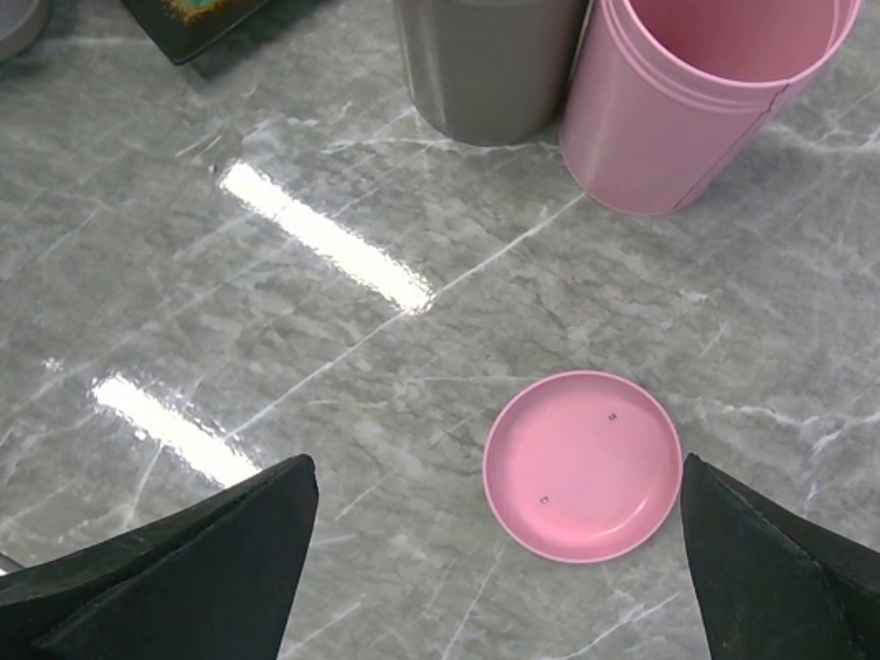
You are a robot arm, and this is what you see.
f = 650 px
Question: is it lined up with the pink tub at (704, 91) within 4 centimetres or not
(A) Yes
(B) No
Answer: B

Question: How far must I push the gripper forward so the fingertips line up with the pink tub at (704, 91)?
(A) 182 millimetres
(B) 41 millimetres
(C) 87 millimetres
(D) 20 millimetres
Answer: A

